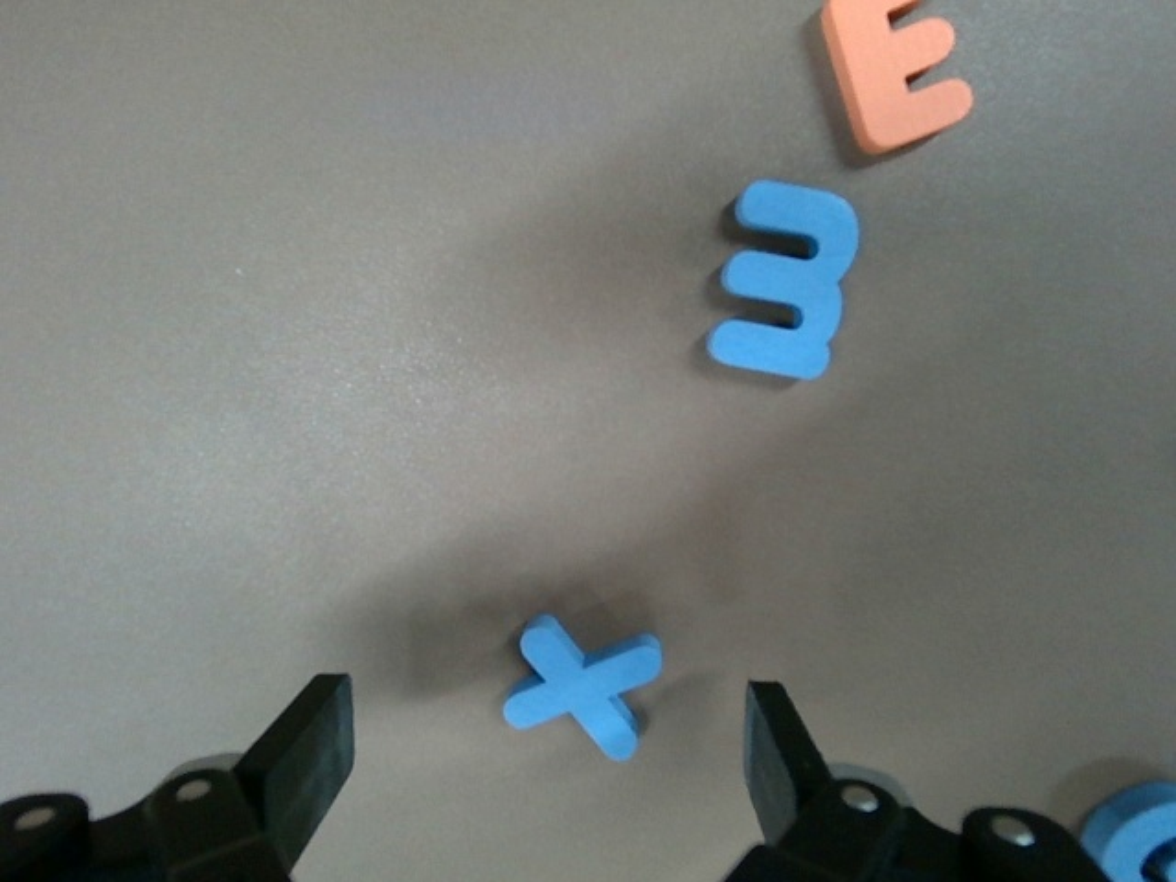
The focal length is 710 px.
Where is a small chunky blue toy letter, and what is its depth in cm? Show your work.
Pixel: (774, 206)
Edge pixels: (725, 267), (840, 291)
Apparent span = √((840 − 725)² + (291 − 267)²) = 117 px
Actual span ≈ 2.4 cm
Distance from the camera = focal length × actual span ÷ apparent span = 710 × 2.4 ÷ 117 = 14.6 cm
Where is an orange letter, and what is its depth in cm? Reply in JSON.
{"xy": [879, 59], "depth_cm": 13.4}
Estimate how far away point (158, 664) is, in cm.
17.0
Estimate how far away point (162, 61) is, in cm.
14.5
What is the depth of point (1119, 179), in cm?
14.3
